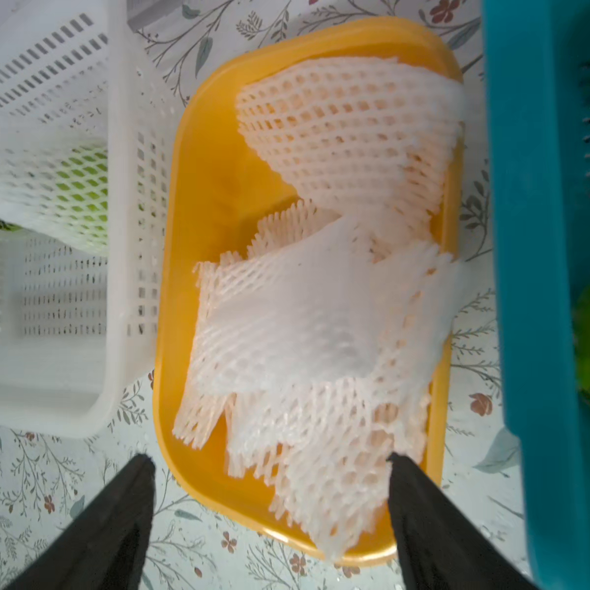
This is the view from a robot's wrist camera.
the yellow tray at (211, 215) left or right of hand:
left
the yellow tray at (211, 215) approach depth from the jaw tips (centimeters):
17.1
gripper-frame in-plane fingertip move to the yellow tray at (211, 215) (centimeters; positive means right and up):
[-4.5, 2.6]
